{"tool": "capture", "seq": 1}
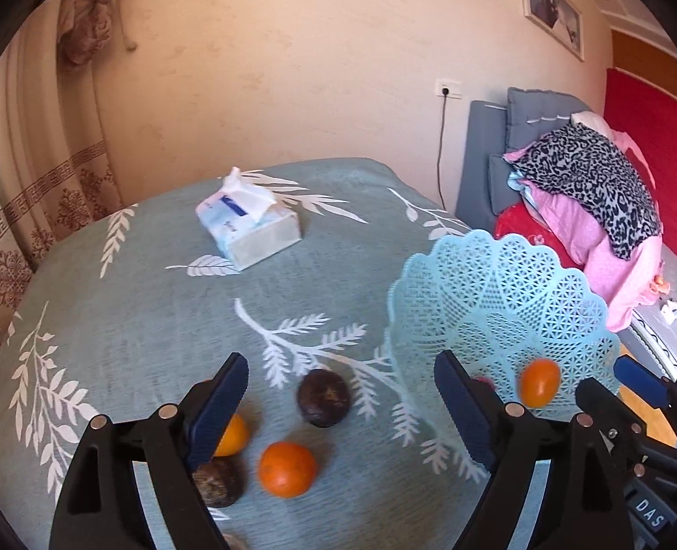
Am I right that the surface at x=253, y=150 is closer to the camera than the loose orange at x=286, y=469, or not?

No

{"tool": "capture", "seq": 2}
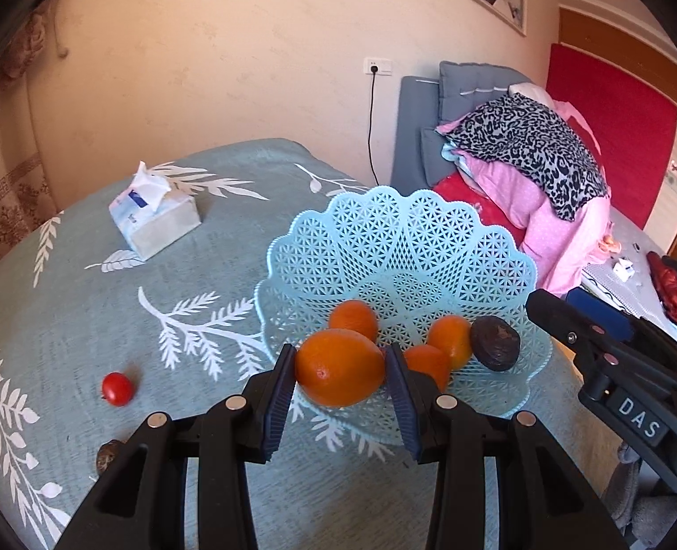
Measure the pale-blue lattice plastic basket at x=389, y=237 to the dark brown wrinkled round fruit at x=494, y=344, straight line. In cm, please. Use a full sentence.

The direct distance between the pale-blue lattice plastic basket at x=389, y=237 and the dark brown wrinkled round fruit at x=494, y=344 works out to 14 centimeters.

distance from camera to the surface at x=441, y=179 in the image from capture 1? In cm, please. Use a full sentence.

The distance from the camera to the surface at x=441, y=179 in the image from capture 1 is 138 centimeters.

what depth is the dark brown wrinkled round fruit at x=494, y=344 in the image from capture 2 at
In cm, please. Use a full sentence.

The distance from the camera to the dark brown wrinkled round fruit at x=494, y=344 in the image from capture 2 is 15 centimeters.

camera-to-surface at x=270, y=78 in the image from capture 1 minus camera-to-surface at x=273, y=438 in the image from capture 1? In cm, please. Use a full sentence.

The depth gap between the surface at x=273, y=438 in the image from capture 1 and the farther surface at x=270, y=78 in the image from capture 1 is 64 centimeters.

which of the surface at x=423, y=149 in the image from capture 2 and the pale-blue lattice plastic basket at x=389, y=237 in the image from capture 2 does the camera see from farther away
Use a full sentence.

Measured from the camera, the farther of the surface at x=423, y=149 in the image from capture 2 and the pale-blue lattice plastic basket at x=389, y=237 in the image from capture 2 is the surface at x=423, y=149 in the image from capture 2.

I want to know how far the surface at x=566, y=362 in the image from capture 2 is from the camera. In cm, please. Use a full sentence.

Seen from the camera, the surface at x=566, y=362 in the image from capture 2 lies at a depth of 18 centimeters.

